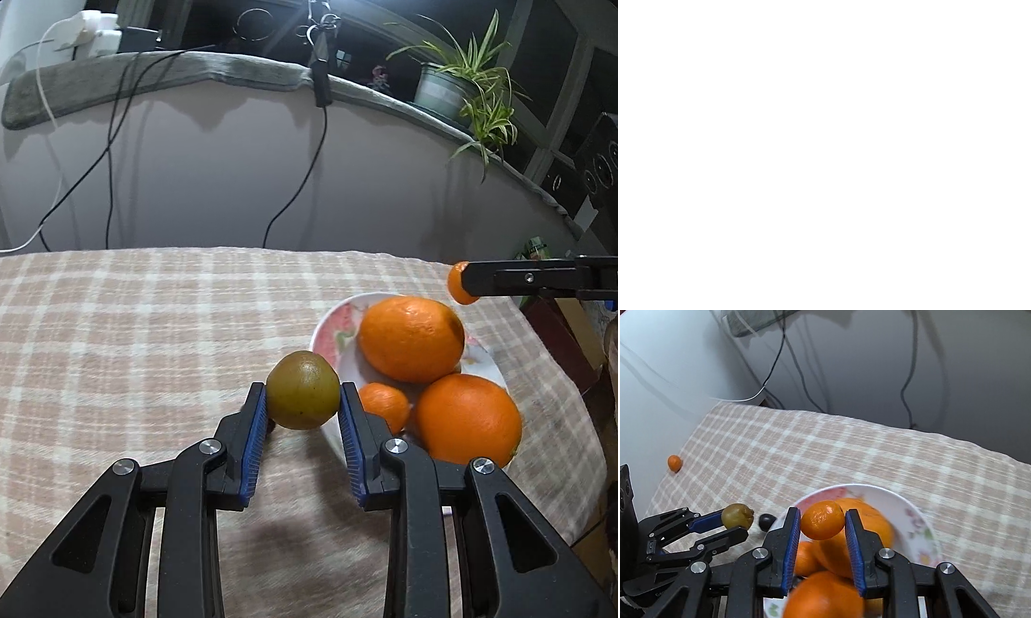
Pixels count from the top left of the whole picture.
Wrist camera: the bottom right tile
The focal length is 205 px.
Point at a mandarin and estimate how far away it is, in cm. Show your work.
Location: (823, 521)
Edge pixels: (823, 500), (823, 540)
Span in pixels = 540 - 500 = 40 px
Physical span ~ 2.5 cm
Depth = focal length * physical span / span in pixels = 205 * 2.5 / 40 = 12.8 cm
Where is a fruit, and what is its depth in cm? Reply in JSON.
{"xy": [736, 516], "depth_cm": 18.4}
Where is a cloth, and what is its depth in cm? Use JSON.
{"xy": [919, 469], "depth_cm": 22.3}
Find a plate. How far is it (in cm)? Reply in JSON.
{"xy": [919, 519], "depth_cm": 16.5}
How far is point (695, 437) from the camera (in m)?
0.445
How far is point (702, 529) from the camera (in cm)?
18.7
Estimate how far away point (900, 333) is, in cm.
27.2
